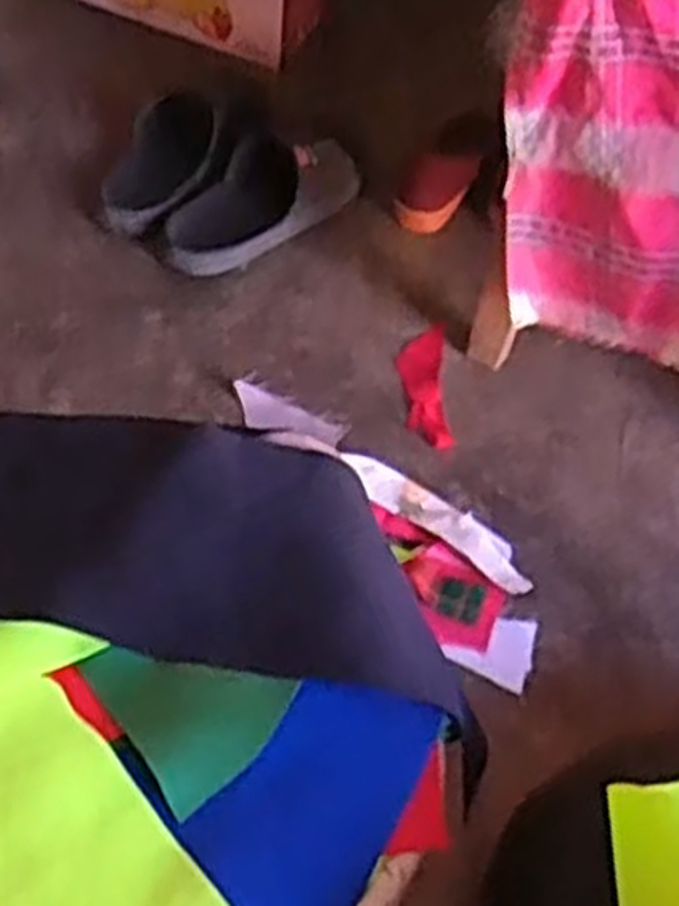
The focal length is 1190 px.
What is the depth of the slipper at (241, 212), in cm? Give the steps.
Opposite edges: (164, 257), (344, 150)
Actual size across the view ≈ 21.1 cm
Size in the image = √((344 − 164)² + (257 − 150)²) = 209 px
Depth = focal length × actual size ÷ size in the image = 1190 × 21.1 ÷ 209 = 120.1 cm
